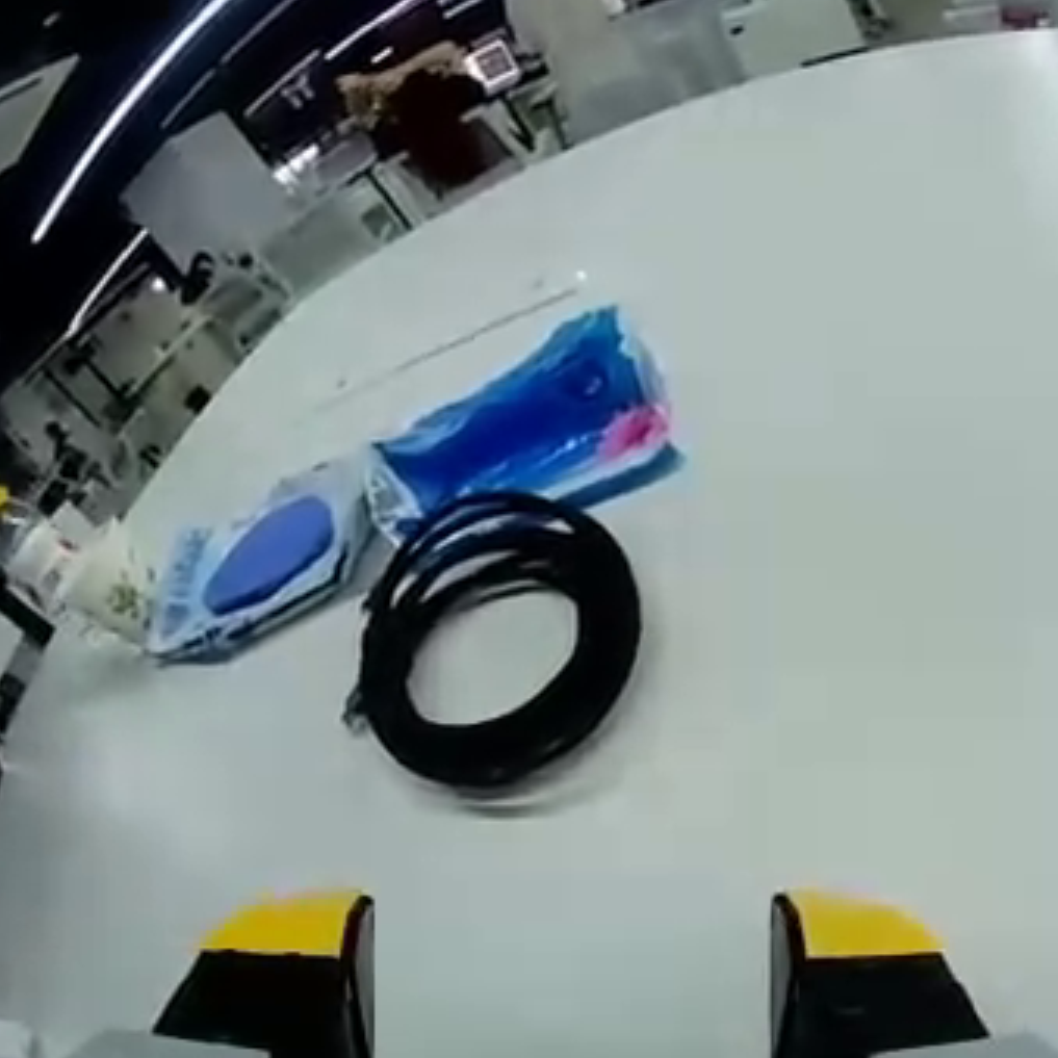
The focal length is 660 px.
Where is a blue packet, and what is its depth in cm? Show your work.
Position in the image: (532, 422)
Edges: (395, 536), (654, 369)
Apparent size = sqrt((654 - 395)**2 + (536 - 369)**2) = 308 px
Physical size ~ 13.3 cm
Depth = focal length * physical size / apparent size = 660 * 13.3 / 308 = 28.5 cm
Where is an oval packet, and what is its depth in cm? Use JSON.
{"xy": [260, 560], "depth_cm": 35.6}
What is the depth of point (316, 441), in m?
0.47
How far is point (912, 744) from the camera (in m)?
0.13
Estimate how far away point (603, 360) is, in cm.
25.4
